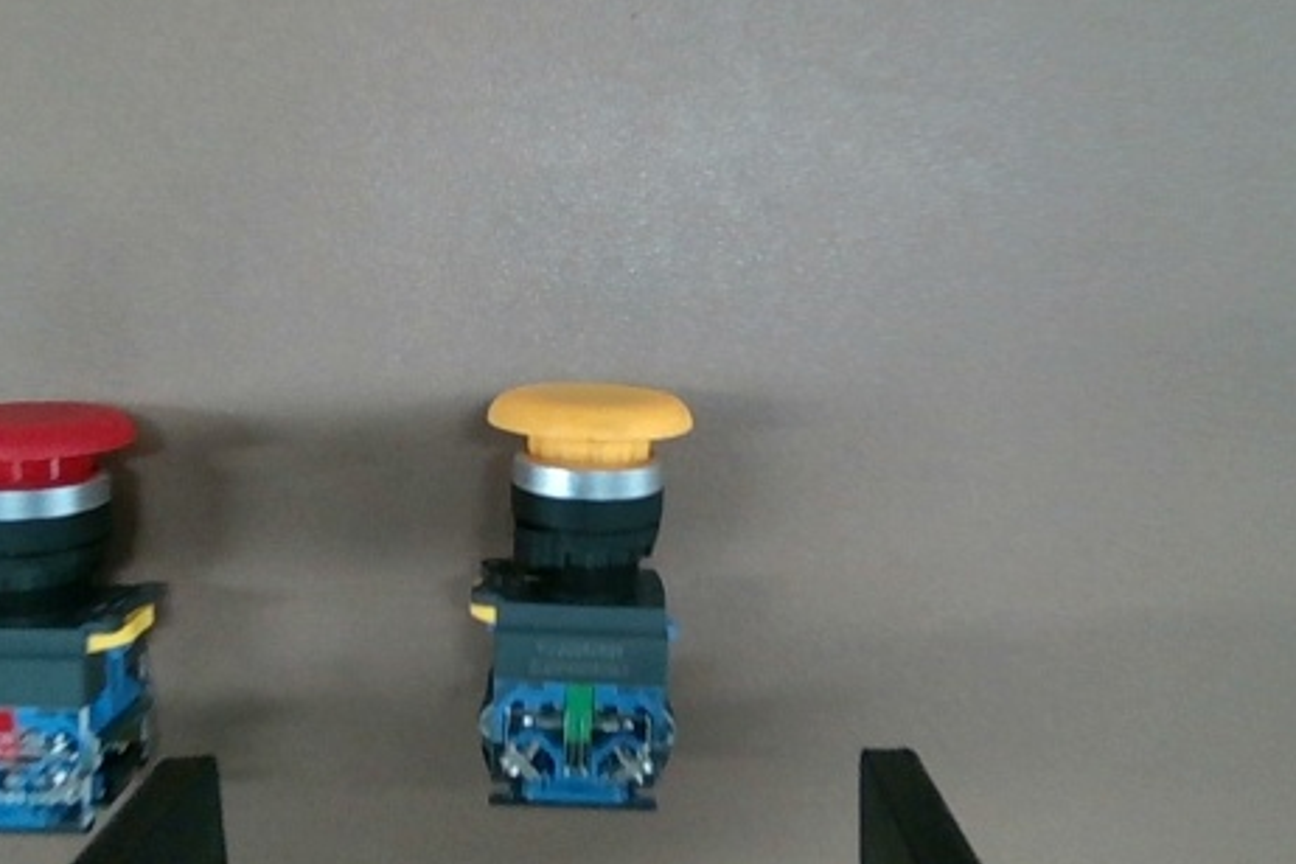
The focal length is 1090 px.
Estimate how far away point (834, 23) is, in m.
0.226
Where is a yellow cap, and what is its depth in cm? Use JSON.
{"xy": [584, 427], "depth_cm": 20.3}
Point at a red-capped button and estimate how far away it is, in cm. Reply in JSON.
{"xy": [9, 444], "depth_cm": 19.5}
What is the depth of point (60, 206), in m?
0.221
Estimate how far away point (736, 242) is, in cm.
22.8
